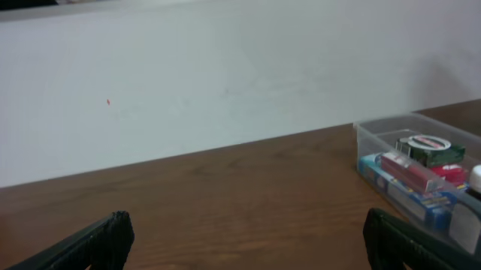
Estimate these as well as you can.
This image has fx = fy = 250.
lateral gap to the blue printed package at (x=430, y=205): Right by 0.26 meters
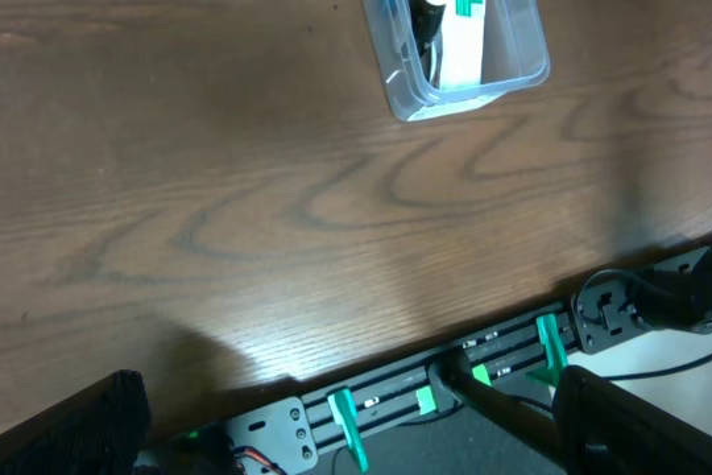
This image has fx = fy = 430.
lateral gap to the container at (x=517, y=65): Right by 0.17 meters
